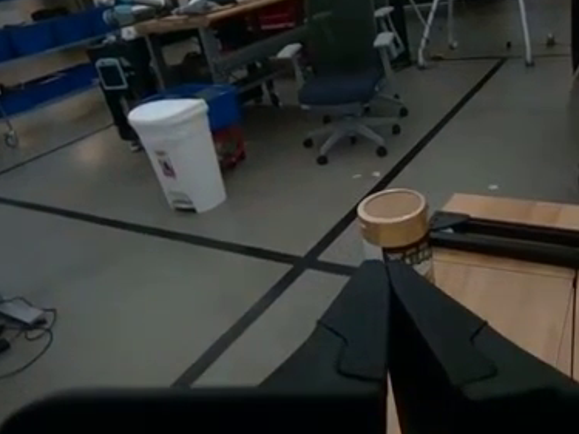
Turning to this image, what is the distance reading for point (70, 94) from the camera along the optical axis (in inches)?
225.40

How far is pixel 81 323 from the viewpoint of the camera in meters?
2.279

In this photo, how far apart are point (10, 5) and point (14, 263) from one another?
3786 millimetres

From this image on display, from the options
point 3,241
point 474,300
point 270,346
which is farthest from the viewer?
point 3,241

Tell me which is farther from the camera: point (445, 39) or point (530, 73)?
point (445, 39)

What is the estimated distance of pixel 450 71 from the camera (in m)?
4.480

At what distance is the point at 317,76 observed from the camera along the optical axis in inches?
130.93

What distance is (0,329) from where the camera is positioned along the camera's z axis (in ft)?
7.707

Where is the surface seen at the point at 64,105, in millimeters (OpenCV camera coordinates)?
(-2584, -1293, 6049)

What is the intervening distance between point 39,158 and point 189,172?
2.428m

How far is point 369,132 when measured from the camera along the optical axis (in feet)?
10.674

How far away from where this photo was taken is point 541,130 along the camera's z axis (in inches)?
116.76

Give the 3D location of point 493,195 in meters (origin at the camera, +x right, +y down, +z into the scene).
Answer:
(1.027, -0.108, 2.414)

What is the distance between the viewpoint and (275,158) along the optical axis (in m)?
3.506

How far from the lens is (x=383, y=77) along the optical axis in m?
3.119

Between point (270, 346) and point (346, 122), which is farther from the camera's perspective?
point (346, 122)

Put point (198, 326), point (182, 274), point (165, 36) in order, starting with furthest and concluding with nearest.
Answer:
point (165, 36) → point (182, 274) → point (198, 326)

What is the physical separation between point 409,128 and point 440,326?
3.528 m

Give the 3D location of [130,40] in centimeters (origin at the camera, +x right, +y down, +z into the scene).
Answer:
(-115.3, -129.3, 376.3)

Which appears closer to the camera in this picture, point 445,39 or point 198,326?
point 198,326

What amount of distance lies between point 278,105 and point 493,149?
2.253m

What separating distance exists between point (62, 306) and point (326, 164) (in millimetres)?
1683

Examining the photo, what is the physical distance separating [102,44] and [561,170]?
3.315 metres
